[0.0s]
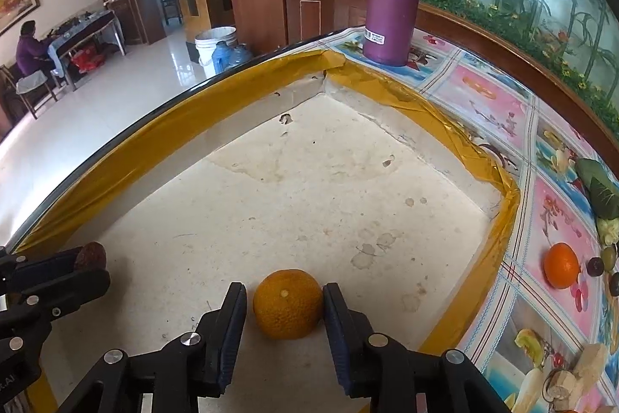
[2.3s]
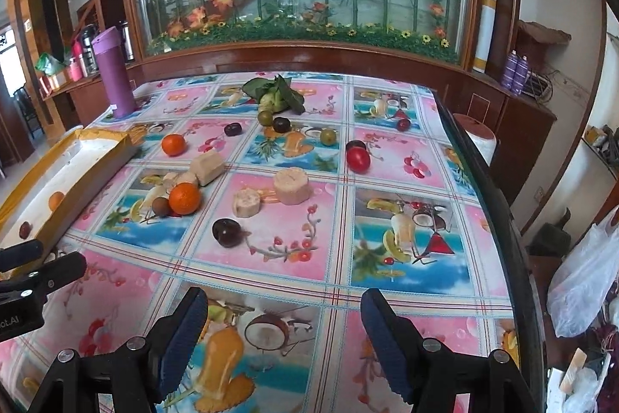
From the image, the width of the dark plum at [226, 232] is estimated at 0.026 meters.
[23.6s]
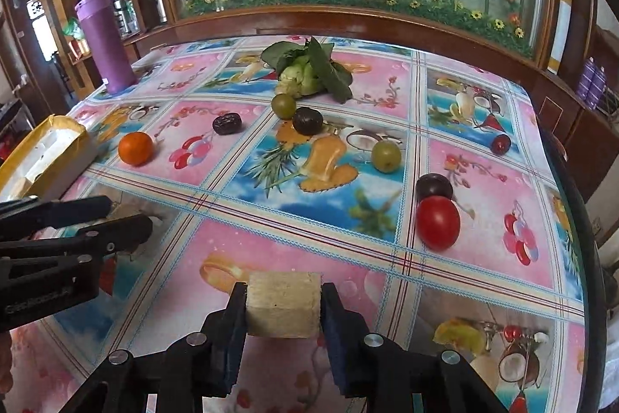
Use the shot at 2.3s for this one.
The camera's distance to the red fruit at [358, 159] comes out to 0.293 meters.
